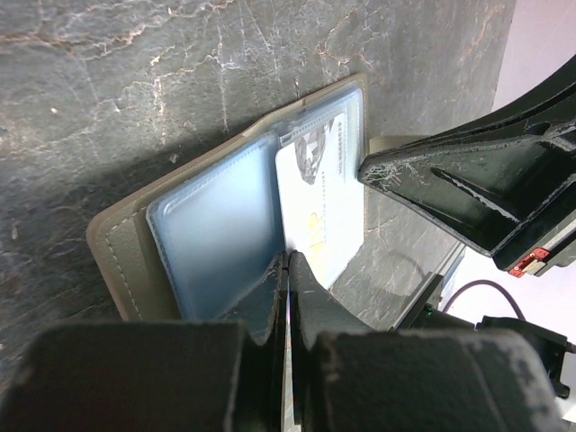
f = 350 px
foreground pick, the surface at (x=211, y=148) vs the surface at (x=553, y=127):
The surface at (x=211, y=148)
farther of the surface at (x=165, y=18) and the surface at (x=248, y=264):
The surface at (x=248, y=264)
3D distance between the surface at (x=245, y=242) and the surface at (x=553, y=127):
13.7 cm
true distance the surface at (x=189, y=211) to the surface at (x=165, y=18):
5.3 cm
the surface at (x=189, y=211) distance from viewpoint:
10.5 cm
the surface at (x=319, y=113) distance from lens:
14.6 cm
